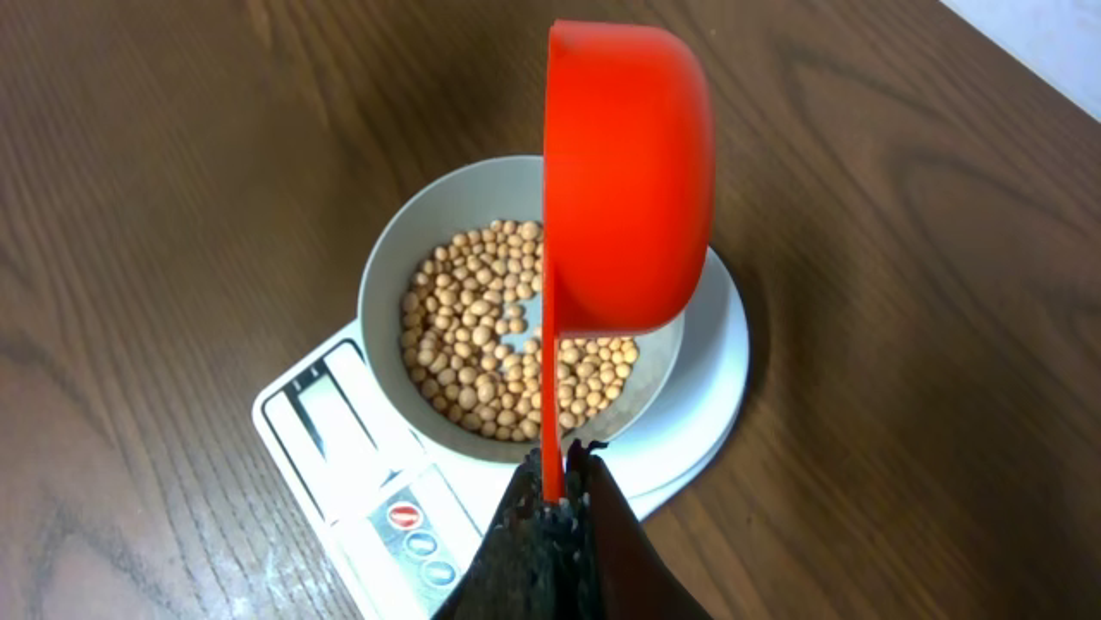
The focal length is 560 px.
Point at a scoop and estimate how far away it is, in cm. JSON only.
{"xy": [628, 135], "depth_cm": 8.8}
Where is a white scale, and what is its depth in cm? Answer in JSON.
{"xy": [399, 498], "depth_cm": 24.7}
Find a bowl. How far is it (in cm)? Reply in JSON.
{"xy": [491, 190], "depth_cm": 23.1}
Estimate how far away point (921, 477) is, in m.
0.259
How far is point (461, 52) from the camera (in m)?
0.343
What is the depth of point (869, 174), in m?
0.309
